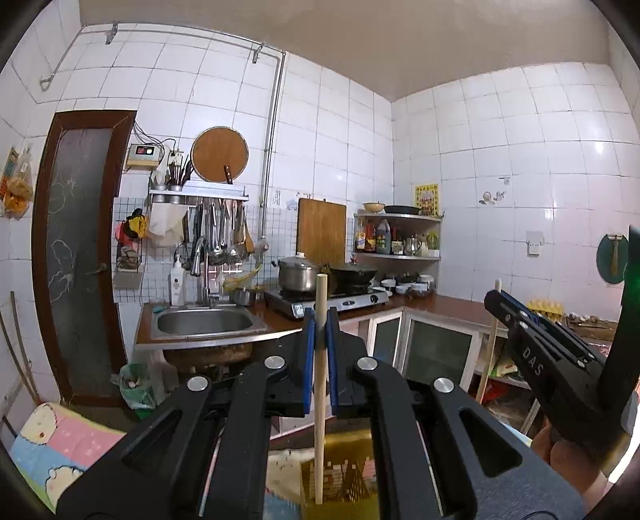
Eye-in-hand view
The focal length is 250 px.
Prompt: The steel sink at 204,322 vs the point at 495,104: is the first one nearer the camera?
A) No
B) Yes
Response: B

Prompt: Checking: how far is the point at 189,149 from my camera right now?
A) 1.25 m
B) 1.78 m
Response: A

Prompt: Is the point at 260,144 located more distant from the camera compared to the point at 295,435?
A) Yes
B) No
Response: A

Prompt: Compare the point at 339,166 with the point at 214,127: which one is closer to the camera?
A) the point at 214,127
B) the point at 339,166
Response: A

